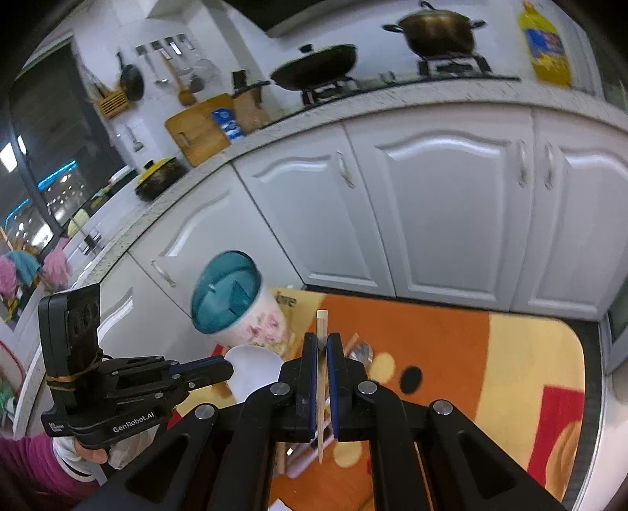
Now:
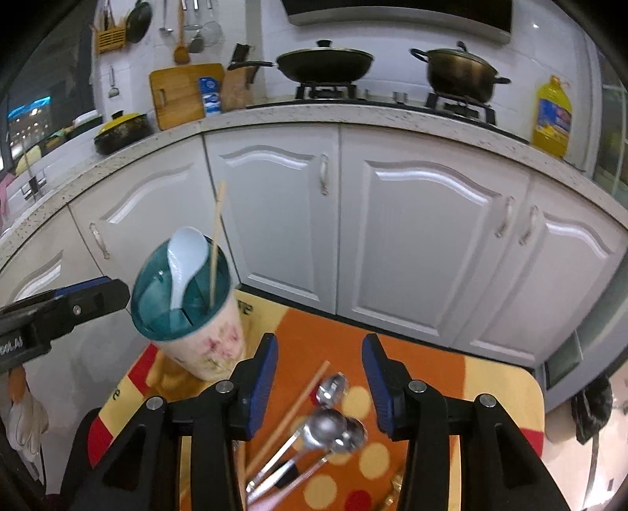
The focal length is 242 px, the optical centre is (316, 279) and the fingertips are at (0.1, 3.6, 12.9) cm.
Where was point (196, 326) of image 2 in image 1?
[237, 317]
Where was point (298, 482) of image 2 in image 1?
[329, 441]
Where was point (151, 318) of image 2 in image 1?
[209, 321]
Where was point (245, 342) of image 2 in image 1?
[289, 329]
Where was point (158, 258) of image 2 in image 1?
[208, 275]
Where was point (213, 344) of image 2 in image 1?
[254, 331]
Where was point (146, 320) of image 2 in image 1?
[204, 322]
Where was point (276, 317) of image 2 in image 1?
[315, 304]
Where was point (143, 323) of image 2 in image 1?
[201, 324]
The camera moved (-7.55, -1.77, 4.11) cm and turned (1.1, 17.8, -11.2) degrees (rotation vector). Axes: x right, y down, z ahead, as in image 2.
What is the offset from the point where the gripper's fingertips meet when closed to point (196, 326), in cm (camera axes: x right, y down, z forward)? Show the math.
In image 1: (237, 317)
Lens distortion: too large to triangulate
Depth by eye ≈ 19.0 cm
Right of the camera ≈ -10.5 cm
Down from the camera ≈ 4.1 cm
Offset = (right, down, depth) − fingertips = (-10.5, 4.1, 19.0) − (0.1, 3.6, 12.9) = (-10.6, 0.5, 6.1) cm
If I closed now, would that point be between the fingertips? no
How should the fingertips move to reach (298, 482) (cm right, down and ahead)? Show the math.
In image 1: (329, 441)
Lens distortion: significant, but it mostly cancels in the depth
Corrected for the turn = (329, 441) rotated by (-1.1, -17.8, 11.2) degrees = (217, 449)
Shift in x = 217 − 298 = -81 px
Pixels from centre = 217 − 316 = -99 px
Depth = (focal length × move right − pixels from centre × move ahead) ÷ shift = (242 × (-7.55) − (-99) × 4.11) ÷ (-81) = (-1827.1 − (-406.89)) ÷ (-81) = -1420.21 ÷ (-81) = 17.5 cm
Right of the camera ≈ -1.7 cm
Down from the camera ≈ 19.9 cm
Offset = (right, down, depth) − fingertips = (-1.7, 19.9, 17.5) − (0.1, 3.6, 12.9) = (-1.8, 16.3, 4.6) cm
If I closed now, would that point be between the fingertips? no
